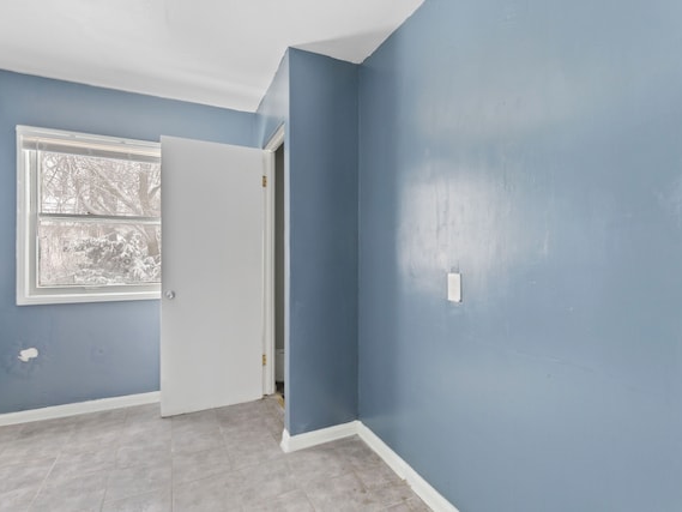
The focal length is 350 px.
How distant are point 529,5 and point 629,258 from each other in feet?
3.16

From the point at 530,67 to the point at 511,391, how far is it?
120 centimetres

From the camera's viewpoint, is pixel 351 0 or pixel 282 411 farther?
pixel 282 411

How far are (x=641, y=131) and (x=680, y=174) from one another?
0.16 metres

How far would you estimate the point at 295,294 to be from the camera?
224 centimetres

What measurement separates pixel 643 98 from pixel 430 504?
5.97 ft

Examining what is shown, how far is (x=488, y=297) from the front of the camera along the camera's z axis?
4.77ft

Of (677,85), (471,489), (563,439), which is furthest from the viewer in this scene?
(471,489)

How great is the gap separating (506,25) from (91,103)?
295 cm

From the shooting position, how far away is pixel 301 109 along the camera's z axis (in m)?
2.26

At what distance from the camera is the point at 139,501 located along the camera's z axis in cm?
170

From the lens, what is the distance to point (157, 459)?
2058 mm

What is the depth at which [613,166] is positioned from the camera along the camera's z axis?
3.43ft

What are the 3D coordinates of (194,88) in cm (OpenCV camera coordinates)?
(-117, -134, 282)

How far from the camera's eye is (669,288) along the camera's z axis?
3.08 feet

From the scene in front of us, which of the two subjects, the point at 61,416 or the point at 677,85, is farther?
the point at 61,416

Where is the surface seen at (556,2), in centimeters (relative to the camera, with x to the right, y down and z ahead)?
(72, -85, 120)

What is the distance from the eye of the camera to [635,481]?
100 centimetres

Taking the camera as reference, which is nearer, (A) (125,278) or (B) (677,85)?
(B) (677,85)

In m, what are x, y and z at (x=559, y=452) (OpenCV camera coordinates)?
(0.73, 0.66, 1.20)

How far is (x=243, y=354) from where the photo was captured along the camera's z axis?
2856mm

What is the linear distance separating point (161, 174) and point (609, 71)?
2628mm

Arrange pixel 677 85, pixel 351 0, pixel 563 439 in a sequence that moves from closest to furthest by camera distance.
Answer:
pixel 677 85, pixel 563 439, pixel 351 0
